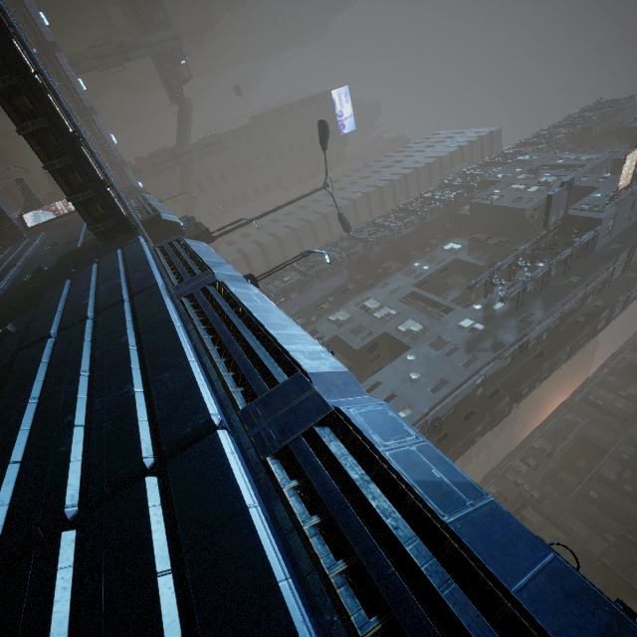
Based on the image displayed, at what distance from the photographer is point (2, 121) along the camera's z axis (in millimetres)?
58094

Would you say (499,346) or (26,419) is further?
(499,346)

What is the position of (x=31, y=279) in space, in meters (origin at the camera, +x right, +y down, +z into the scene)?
(-12.57, -1.72, 13.95)

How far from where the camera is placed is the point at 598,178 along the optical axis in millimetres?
30594

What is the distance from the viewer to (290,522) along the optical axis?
3.39 m

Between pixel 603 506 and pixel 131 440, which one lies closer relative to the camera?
pixel 131 440

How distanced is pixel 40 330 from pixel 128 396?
5.43 metres

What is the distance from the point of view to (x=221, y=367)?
19.1 feet

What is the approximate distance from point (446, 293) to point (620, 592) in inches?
1204

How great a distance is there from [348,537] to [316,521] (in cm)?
42

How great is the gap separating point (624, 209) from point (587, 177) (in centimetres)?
697

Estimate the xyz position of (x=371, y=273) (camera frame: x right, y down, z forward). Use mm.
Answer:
(5737, -4879, 34312)

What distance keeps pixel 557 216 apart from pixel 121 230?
31451 millimetres

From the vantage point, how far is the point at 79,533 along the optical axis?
12.0 feet

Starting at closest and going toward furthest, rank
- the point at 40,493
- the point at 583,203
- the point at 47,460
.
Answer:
the point at 40,493 → the point at 47,460 → the point at 583,203

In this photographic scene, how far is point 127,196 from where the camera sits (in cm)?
2998

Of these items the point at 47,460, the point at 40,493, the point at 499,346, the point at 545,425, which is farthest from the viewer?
the point at 545,425

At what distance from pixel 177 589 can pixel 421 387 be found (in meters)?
19.9

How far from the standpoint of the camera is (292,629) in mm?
2387

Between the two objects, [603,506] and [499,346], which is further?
[603,506]

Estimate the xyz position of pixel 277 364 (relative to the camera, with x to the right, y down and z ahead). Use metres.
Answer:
(-0.72, 0.81, 5.56)

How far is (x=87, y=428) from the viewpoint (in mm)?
5059

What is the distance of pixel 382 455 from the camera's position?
3797 mm
